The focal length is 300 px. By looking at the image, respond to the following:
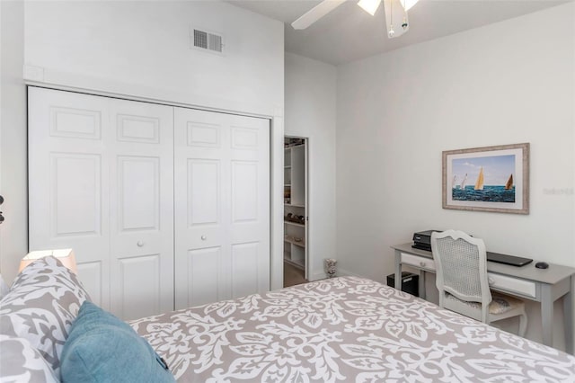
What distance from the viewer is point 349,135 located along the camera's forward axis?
414cm

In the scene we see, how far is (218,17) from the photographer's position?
264 centimetres

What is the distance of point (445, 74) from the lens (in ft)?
10.3

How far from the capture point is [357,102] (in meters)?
4.02

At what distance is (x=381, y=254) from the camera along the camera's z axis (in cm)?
377

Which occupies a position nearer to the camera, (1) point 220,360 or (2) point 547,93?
(1) point 220,360

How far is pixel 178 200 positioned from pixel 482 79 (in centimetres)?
308

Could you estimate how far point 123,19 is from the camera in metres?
2.23

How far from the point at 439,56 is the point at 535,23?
0.81 metres

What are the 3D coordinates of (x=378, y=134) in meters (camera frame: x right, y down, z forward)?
(1.17, -0.73, 3.78)

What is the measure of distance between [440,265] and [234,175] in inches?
78.3

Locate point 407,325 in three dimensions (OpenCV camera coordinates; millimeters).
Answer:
(587, 653, 1444)

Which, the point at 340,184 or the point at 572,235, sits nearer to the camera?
the point at 572,235

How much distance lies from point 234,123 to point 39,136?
4.72 feet

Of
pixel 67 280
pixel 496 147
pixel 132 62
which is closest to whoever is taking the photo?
pixel 67 280

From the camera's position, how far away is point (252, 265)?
2.89 m

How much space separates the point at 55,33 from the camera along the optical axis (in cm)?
202

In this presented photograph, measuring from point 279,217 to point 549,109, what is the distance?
253 cm

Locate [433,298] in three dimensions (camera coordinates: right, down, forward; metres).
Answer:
(1.63, 1.20, 3.30)

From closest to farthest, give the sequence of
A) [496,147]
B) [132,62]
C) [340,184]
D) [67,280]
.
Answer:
1. [67,280]
2. [132,62]
3. [496,147]
4. [340,184]

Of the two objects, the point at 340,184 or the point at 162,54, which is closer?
the point at 162,54

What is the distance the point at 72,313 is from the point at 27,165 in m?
1.56

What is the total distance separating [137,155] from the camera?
233cm
